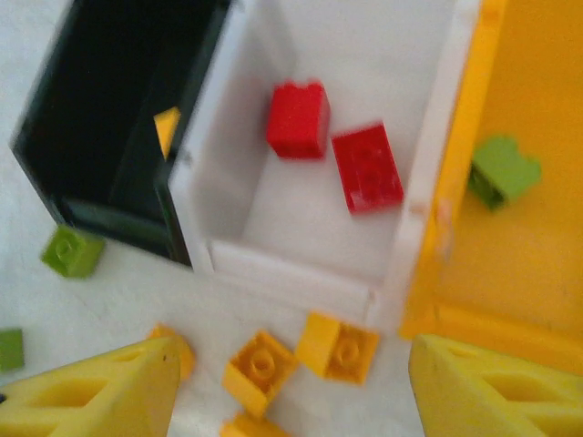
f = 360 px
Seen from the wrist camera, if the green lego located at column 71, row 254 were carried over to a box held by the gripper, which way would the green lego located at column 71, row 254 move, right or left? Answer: Right.
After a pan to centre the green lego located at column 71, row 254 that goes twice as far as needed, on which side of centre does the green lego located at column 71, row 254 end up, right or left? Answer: Right.
